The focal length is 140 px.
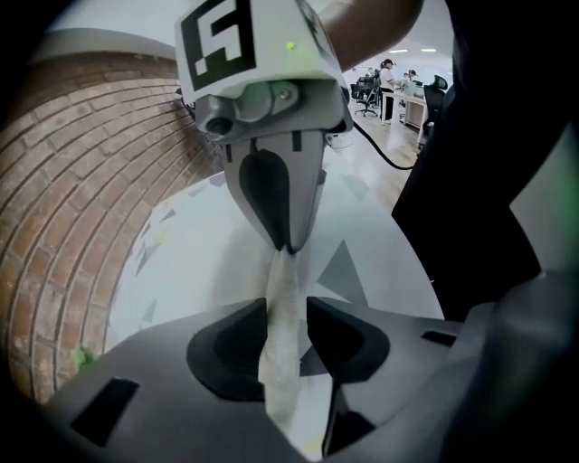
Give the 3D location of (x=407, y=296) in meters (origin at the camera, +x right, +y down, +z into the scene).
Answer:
(0.116, 0.061, 0.098)

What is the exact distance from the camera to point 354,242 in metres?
0.14

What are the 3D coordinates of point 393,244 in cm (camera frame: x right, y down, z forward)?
(12.2, 1.4, 13.0)

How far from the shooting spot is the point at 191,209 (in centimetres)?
28.4

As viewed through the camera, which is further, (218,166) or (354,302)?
(218,166)

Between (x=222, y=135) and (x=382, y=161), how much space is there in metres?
2.10

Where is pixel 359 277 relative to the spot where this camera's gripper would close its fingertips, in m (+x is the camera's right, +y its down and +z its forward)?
(0.065, -0.009, 0.013)

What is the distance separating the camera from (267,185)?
0.14 meters

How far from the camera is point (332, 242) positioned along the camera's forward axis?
5.98 inches

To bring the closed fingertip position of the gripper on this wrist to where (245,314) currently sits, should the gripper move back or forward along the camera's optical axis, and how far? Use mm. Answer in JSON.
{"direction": "back", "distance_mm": 39}

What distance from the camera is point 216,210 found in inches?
9.84

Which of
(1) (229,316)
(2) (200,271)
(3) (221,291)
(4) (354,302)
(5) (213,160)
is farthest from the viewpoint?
(5) (213,160)

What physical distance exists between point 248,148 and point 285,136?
3.4 centimetres

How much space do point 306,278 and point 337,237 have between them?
6.0cm

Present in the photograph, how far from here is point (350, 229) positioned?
156 millimetres

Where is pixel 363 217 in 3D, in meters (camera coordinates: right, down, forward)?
(0.098, -0.019, 0.161)

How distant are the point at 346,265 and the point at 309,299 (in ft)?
0.20

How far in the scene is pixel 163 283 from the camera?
0.18m

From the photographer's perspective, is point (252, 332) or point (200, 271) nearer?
point (252, 332)

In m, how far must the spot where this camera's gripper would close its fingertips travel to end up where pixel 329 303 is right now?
0.03

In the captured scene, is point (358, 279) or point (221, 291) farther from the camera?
point (221, 291)

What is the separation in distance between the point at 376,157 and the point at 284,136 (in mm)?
2142

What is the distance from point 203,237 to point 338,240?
0.21m

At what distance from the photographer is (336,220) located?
0.17m

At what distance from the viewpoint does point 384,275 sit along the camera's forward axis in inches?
4.57

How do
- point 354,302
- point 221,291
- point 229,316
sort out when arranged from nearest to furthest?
point 229,316, point 354,302, point 221,291

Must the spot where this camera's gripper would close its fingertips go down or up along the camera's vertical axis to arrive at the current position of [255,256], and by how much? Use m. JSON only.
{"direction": "up", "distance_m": 0.023}
